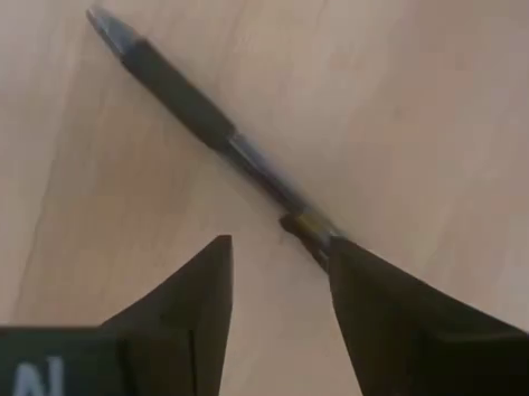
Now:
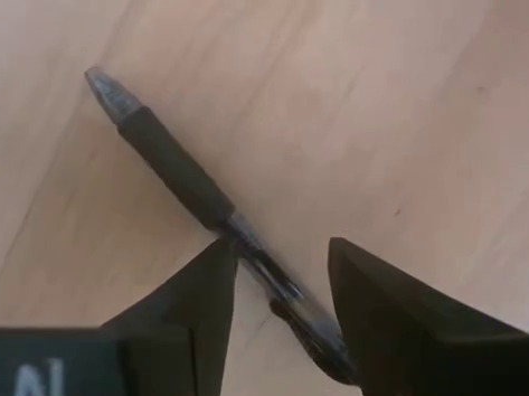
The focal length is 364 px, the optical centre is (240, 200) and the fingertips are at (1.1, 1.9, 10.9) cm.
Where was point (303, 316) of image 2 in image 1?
[311, 228]
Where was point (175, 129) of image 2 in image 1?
[173, 57]
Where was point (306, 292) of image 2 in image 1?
[313, 205]
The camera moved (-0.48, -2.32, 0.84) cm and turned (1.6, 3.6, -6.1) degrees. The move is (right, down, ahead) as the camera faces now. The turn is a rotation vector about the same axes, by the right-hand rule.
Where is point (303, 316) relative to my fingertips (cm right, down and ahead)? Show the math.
In image 1: (311, 228)
Lens distortion: small
Corrected for the turn = (311, 228) rotated by (-1.6, -3.6, 6.1) degrees = (284, 244)
Disparity in y = 244 - 316 = -72 px
Pixels from centre = 244 - 200 = 44 px
Depth = (focal length * move down - pixels from centre * move ahead) / disparity = (364 * (-2.32) - 44 * 0.84) / (-72) = (-844.48 - 36.96) / (-72) = -881.44 / (-72) = 12.2 cm
Right of the camera = (x - centre x) * depth / focal length = (303 - 240) * 12.2 / 364 = 2.1 cm
Down from the camera = (y - centre y) * depth / focal length = (316 - 200) * 12.2 / 364 = 3.9 cm
From the fingertips = (right, down, depth) - fingertips = (2.1, 3.9, 12.2) - (1.1, 1.9, 10.9) = (1.0, 2.0, 1.3) cm
Would the fingertips close on that exact spot? no
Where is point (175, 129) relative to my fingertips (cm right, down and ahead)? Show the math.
In image 1: (173, 57)
Lens distortion: small
Corrected for the turn = (173, 57) rotated by (-1.6, -3.6, 6.1) degrees = (165, 59)
Disparity in y = 59 - 129 = -70 px
Pixels from centre = 59 - 200 = -141 px
Depth = (focal length * move down - pixels from centre * move ahead) / disparity = (364 * (-2.32) - (-141) * 0.84) / (-70) = (-844.48 - (-118.44)) / (-70) = -726.04 / (-70) = 10.4 cm
Right of the camera = (x - centre x) * depth / focal length = (175 - 240) * 10.4 / 364 = -1.9 cm
Down from the camera = (y - centre y) * depth / focal length = (129 - 200) * 10.4 / 364 = -2.0 cm
From the fingertips = (right, down, depth) - fingertips = (-1.9, -2.0, 10.4) - (1.1, 1.9, 10.9) = (-3.0, -3.9, -0.5) cm
Would the fingertips close on that exact spot? no
